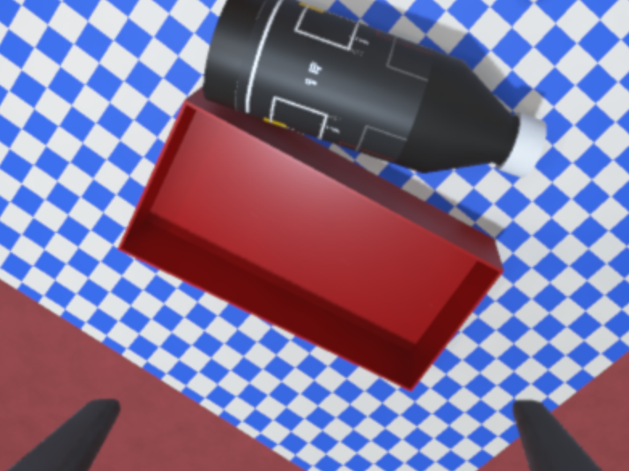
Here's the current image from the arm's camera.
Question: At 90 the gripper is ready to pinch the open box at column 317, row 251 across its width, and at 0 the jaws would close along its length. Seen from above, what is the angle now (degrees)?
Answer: 29

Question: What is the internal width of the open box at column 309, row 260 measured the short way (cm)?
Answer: 9.2

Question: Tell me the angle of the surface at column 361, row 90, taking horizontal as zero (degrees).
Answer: 13

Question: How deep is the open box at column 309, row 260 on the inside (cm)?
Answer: 3.5

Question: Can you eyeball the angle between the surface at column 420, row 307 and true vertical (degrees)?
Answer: 90

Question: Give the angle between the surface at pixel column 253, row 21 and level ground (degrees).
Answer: 39

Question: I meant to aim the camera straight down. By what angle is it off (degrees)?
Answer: 29

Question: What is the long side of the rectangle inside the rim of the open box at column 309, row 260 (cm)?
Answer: 18.2

